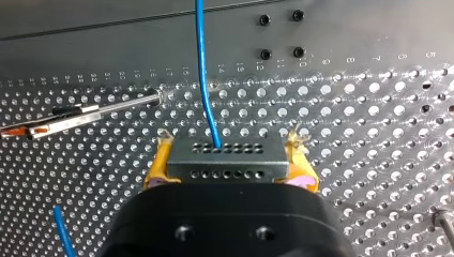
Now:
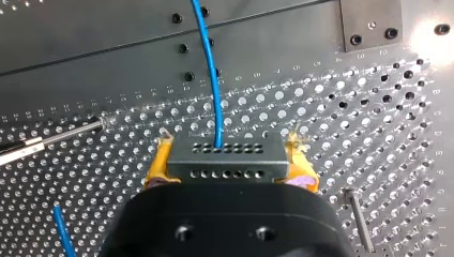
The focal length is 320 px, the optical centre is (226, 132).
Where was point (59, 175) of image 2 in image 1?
[105, 146]
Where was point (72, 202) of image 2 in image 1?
[115, 177]
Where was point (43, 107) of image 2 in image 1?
[96, 72]
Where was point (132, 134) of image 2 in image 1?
[190, 113]
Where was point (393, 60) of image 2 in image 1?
out of view
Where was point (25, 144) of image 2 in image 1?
[80, 111]
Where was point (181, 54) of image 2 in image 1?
[260, 26]
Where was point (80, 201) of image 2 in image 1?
[125, 178]
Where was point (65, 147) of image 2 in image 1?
[116, 118]
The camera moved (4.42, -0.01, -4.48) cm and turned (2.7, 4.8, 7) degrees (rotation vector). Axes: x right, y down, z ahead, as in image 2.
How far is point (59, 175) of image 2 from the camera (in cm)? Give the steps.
In image 1: (105, 146)
Lens distortion: small
With the camera's turn undone = (105, 146) rotated by (-2.7, -4.8, -7) degrees = (76, 179)
Shift in x = 76 - 59 = 17 px
Pixels from centre = 76 - 226 = -150 px
Depth = (focal length * move right - pixels from centre * move ahead) / shift = (320 * 4.42 - (-150) * (-4.48)) / 17 = (1414.4 - 672) / 17 = 742.4 / 17 = 43.7 cm
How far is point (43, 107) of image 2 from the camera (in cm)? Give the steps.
In image 1: (96, 72)
Lens distortion: small
With the camera's turn undone = (96, 72) rotated by (-2.7, -4.8, -7) degrees = (59, 104)
Shift in x = 59 - 43 = 16 px
Pixels from centre = 59 - 226 = -167 px
Depth = (focal length * move right - pixels from centre * move ahead) / shift = (320 * 4.42 - (-167) * (-4.48)) / 16 = (1414.4 - 748.16) / 16 = 666.24 / 16 = 41.6 cm
